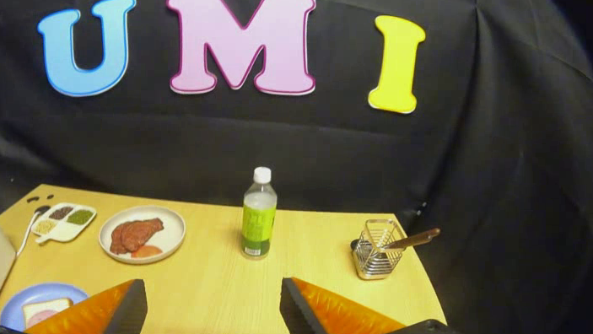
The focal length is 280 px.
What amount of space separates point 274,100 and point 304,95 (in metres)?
0.076

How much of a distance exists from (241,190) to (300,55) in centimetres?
43.1

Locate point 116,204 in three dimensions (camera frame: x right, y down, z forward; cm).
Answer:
(-48.3, 11.9, 63.3)

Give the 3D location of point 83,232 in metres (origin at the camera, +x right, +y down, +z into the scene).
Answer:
(-0.486, 0.180, 0.490)

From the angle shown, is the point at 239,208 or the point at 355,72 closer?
the point at 355,72

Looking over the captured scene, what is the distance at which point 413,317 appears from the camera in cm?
40.2

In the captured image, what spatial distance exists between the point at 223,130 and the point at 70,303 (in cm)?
55.8

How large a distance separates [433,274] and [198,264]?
709mm

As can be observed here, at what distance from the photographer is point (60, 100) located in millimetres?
556

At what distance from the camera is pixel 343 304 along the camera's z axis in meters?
0.115

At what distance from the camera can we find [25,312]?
0.217 meters

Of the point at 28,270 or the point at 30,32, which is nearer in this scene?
the point at 28,270

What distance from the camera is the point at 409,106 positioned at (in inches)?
27.41

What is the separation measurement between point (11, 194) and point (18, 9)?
834 millimetres

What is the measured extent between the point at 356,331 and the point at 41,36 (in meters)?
0.970

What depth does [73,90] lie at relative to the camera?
54.9 cm

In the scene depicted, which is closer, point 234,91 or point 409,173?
point 234,91

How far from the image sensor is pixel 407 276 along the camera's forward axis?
524 millimetres

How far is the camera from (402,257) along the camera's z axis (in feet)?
1.931

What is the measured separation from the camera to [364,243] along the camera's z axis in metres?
0.525

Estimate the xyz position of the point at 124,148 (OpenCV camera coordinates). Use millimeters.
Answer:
(-463, -62, 648)
